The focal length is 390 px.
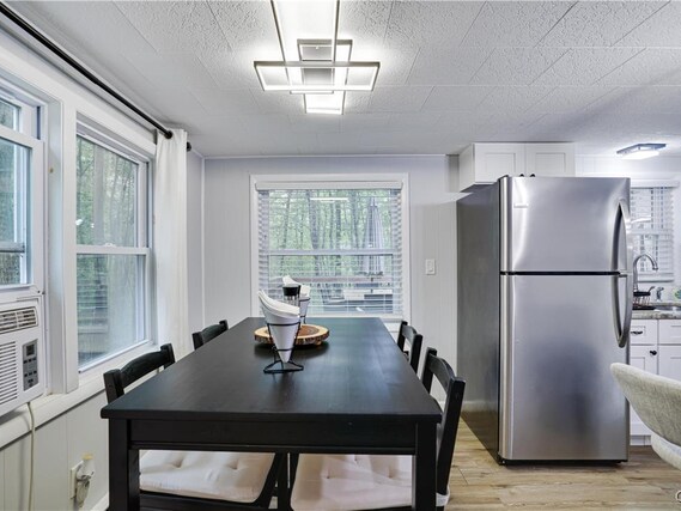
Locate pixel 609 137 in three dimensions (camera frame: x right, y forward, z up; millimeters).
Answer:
(1994, 2906, 877)

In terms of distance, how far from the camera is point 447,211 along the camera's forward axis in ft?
11.3

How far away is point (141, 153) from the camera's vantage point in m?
2.40

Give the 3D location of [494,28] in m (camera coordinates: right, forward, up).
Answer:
(0.60, 1.51, 0.88)

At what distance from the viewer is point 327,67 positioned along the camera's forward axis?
1630 millimetres

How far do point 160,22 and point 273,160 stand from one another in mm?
2018

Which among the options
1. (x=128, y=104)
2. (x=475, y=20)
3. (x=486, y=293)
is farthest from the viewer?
(x=486, y=293)

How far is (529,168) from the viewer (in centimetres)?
303

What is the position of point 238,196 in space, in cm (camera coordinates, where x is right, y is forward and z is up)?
(-91, 346, 52)

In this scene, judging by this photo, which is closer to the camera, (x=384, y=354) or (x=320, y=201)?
(x=384, y=354)

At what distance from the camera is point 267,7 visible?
1384 mm

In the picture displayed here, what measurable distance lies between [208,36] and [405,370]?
58.6 inches

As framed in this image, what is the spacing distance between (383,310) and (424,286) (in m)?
0.42

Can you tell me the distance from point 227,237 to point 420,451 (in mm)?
2843

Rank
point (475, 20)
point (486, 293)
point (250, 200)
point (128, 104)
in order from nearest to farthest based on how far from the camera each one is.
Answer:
point (475, 20), point (128, 104), point (486, 293), point (250, 200)

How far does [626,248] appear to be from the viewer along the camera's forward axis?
2379 mm

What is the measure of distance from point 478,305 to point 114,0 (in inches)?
106

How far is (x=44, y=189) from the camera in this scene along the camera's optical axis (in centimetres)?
162

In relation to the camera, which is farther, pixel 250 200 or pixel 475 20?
pixel 250 200

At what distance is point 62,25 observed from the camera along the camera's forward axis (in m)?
1.47

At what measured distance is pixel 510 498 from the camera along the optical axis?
7.04 feet

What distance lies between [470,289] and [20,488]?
2805 mm

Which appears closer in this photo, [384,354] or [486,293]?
[384,354]
